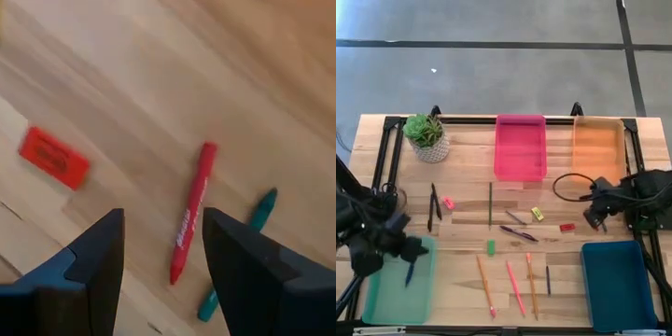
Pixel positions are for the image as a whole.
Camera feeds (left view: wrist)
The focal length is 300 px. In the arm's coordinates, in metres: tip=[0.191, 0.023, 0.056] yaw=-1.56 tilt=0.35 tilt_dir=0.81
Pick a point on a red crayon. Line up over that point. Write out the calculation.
Red crayon: pixel (193, 210)
Going straight down, the gripper lands at: (187, 188)
Gap right in the picture ≈ 0.004 m
Gap up in the picture ≈ -0.013 m
Picture right, in the arm's axes = (cos(yaw), sin(yaw)) = (cos(-1.56), sin(-1.56)) = (0.011, -1.000)
Picture up, in the arm's axes = (-sin(yaw), cos(yaw)) = (1.000, 0.011)
Move = gap right × picture right + gap up × picture up = 0.004 × (0.011, -1.000) + (-0.013) × (1.000, 0.011) = (-0.013, -0.004) m
Target = tip + move = (0.191, 0.023) + (-0.013, -0.004) = (0.178, 0.019) m
Distance to move = √((-0.013)² + (-0.004)²) = 0.014 m
Lined up to begin with (within 0.02 m)? 0.014 < 0.02, so yes
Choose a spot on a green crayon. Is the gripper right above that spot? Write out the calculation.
Green crayon: pixel (261, 213)
Going straight down, the gripper lands at: (187, 188)
Gap right in the picture ≈ 0.041 m
Gap up in the picture ≈ -0.012 m
Picture right, in the arm's axes = (cos(yaw), sin(yaw)) = (cos(-1.56), sin(-1.56)) = (0.011, -1.000)
Picture up, in the arm's axes = (-sin(yaw), cos(yaw)) = (1.000, 0.011)
Move = gap right × picture right + gap up × picture up = 0.041 × (0.011, -1.000) + (-0.012) × (1.000, 0.011) = (-0.012, -0.041) m
Target = tip + move = (0.191, 0.023) + (-0.012, -0.041) = (0.179, -0.018) m
Distance to move = √((-0.012)² + (-0.041)²) = 0.043 m
Lined up (within 0.02 m)? 0.043 ≥ 0.02, so no
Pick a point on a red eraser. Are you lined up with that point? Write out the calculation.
Red eraser: pixel (53, 156)
Going straight down, the gripper lands at: (187, 188)
Gap right in the picture ≈ -0.083 m
Gap up in the picture ≈ 0.016 m
Picture right, in the arm's axes = (cos(yaw), sin(yaw)) = (cos(-1.56), sin(-1.56)) = (0.011, -1.000)
Picture up, in the arm's axes = (-sin(yaw), cos(yaw)) = (1.000, 0.011)
Move = gap right × picture right + gap up × picture up = -0.083 × (0.011, -1.000) + 0.016 × (1.000, 0.011) = (0.015, 0.083) m
Target = tip + move = (0.191, 0.023) + (0.015, 0.083) = (0.206, 0.106) m
Distance to move = √(0.015² + 0.083²) = 0.084 m
Lined up (within 0.02 m)? 0.084 ≥ 0.02, so no
